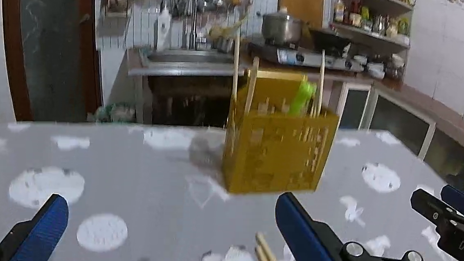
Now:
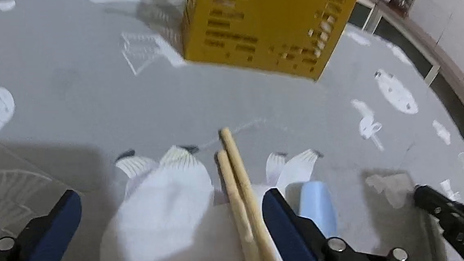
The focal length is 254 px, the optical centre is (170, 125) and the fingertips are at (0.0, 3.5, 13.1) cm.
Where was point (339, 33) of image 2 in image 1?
[327, 151]
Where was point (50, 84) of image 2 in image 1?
[147, 215]
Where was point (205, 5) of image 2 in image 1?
[241, 163]
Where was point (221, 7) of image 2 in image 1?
[250, 162]
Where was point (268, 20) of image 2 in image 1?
[279, 162]
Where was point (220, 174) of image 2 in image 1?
[258, 258]
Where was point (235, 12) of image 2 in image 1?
[258, 162]
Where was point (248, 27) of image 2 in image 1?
[267, 169]
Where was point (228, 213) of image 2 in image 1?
out of view
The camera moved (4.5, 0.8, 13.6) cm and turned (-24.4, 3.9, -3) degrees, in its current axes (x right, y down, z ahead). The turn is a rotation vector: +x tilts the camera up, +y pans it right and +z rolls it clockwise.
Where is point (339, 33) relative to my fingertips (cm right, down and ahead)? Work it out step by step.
Match in image 1: (327, 151)
Lens distortion: too large to triangulate
Depth by eye ≈ 19.5 cm
Right of the camera ≈ 16.5 cm
Down from the camera ≈ -9.0 cm
Offset = (right, down, depth) − fingertips = (16.5, -9.0, 19.5) − (0.0, 3.5, 13.1) = (16.5, -12.5, 6.4) cm
Would the fingertips close on that exact spot? no
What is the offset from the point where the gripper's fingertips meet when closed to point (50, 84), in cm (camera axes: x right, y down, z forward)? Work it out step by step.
Match in image 1: (147, 215)
Lens distortion: too large to triangulate
Depth by eye ≈ 18.5 cm
Right of the camera ≈ -9.6 cm
Down from the camera ≈ -3.3 cm
Offset = (right, down, depth) − fingertips = (-9.6, -3.3, 18.5) − (0.0, 3.5, 13.1) = (-9.6, -6.8, 5.4) cm
Would the fingertips close on that exact spot? no
